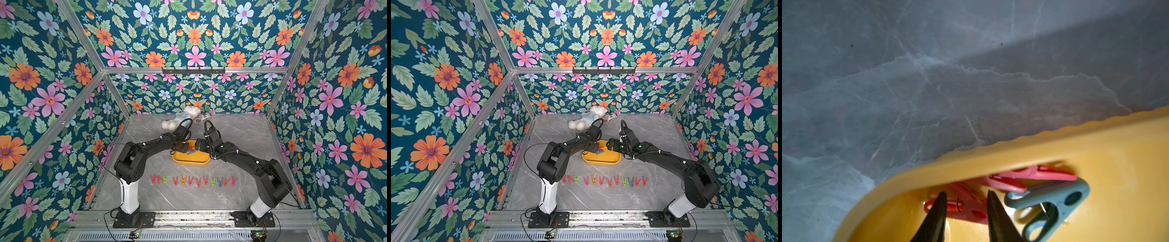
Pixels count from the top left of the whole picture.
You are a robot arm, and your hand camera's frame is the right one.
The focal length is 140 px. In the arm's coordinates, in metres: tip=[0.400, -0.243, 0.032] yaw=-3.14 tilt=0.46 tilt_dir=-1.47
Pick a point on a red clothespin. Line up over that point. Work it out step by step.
Red clothespin: at (970, 208)
Where the gripper would land: (969, 198)
Gap right in the image ≈ 0.001 m
Gap up in the image ≈ -0.006 m
Image right, in the arm's axes = (cos(yaw), sin(yaw)) = (cos(-3.14), sin(-3.14)) = (-1.000, -0.002)
Image up, in the arm's axes = (-sin(yaw), cos(yaw)) = (0.002, -1.000)
Move = gap right * image right + gap up * image up = 0.001 * (-1.000, -0.002) + (-0.006) * (0.002, -1.000) = (-0.001, 0.006) m
New position = tip + move = (0.400, -0.243) + (-0.001, 0.006) = (0.399, -0.237) m
Distance to move = sqrt((-0.001)^2 + 0.006^2) = 0.006 m
Lined up to begin with (within 0.02 m)? 0.006 < 0.02, so yes
